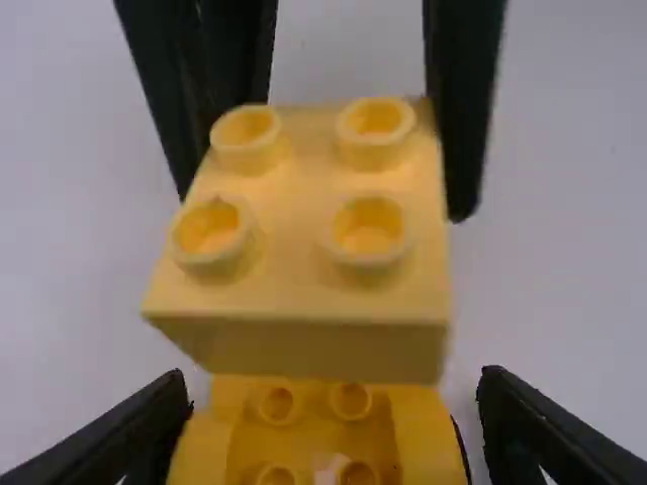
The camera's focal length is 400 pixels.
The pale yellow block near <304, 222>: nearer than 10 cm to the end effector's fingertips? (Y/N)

Y

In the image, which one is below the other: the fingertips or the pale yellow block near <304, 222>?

the fingertips

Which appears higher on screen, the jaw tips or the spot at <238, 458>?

the jaw tips

